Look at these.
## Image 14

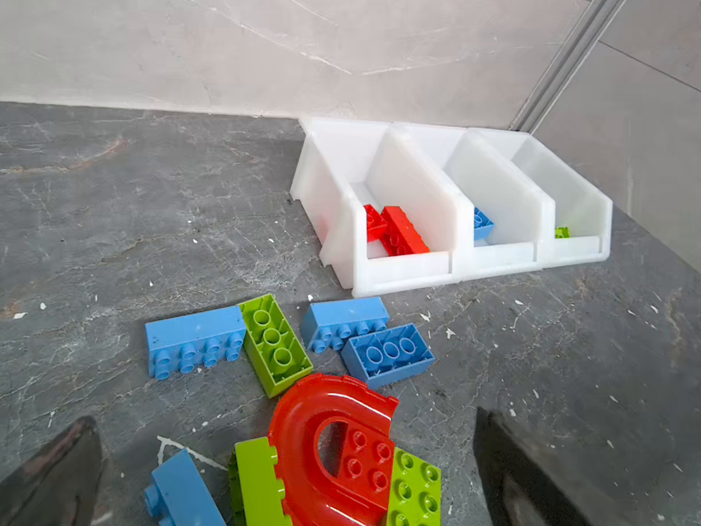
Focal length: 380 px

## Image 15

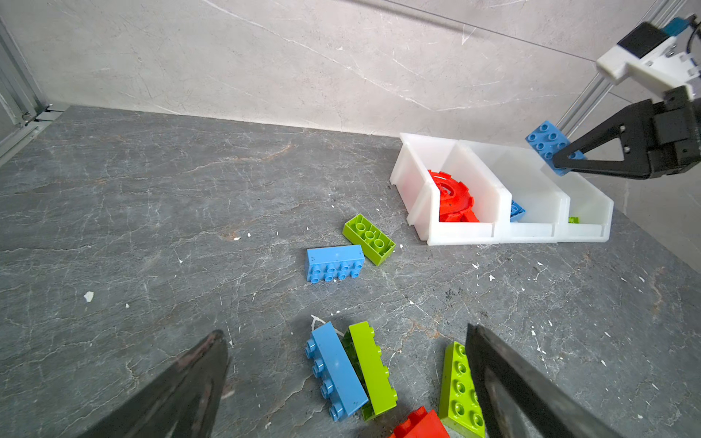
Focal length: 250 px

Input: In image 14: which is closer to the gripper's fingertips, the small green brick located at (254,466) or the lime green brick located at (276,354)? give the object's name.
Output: small green brick
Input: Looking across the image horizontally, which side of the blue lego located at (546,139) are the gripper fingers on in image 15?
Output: left
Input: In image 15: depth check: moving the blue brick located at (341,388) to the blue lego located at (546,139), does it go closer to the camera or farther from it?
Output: farther
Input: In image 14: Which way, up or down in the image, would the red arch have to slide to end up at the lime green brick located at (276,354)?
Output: up
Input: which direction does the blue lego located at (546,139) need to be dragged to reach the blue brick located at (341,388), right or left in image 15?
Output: left
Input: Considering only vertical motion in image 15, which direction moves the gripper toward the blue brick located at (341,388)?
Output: down
